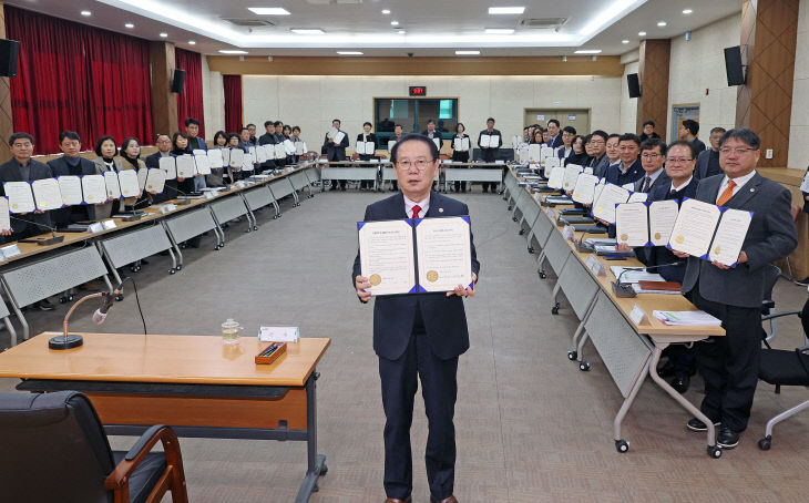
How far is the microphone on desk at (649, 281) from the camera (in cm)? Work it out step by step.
Edges: (615, 281), (680, 284)
True span ≈ 36.7 cm
Span in the image = √((680 - 615)² + (284 - 281)²) = 65 px
Focal length ≈ 640 px
Depth = focal length × true span / span in the image = 640 × 36.7 / 65 = 361.4 cm
